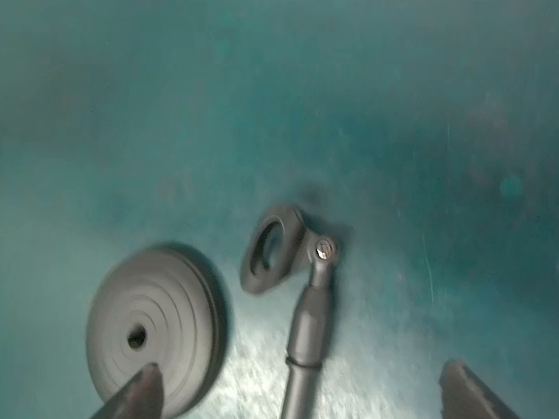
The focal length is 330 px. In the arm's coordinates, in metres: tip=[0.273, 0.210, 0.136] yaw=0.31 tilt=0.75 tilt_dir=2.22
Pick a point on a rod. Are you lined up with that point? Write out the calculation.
Rod: at (308, 331)
Spot straight below the gripper: (356, 326)
Gap right in the picture ≈ -0.028 m
Gap up in the picture ≈ -0.002 m
Picture right, in the arm's axes = (cos(yaw), sin(yaw)) = (cos(0.31), sin(0.31)) = (0.952, 0.305)
Picture up, in the arm's axes = (-sin(yaw), cos(yaw)) = (-0.305, 0.952)
Move = gap right × picture right + gap up × picture up = -0.028 × (0.952, 0.305) + (-0.002) × (-0.305, 0.952) = (-0.026, -0.010) m
Target = tip + move = (0.273, 0.210) + (-0.026, -0.010) = (0.247, 0.200) m
Length of the move = √((-0.026)² + (-0.010)²) = 0.028 m
Lined up (within 0.02 m)? 0.028 ≥ 0.02, so no
